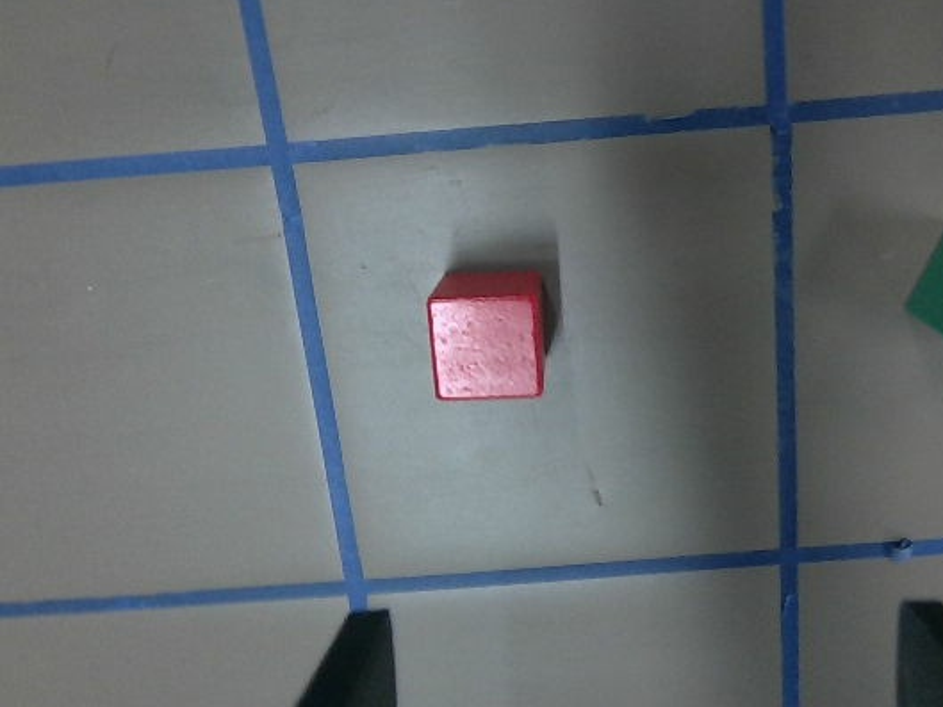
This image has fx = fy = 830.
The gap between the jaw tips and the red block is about 221 millimeters.
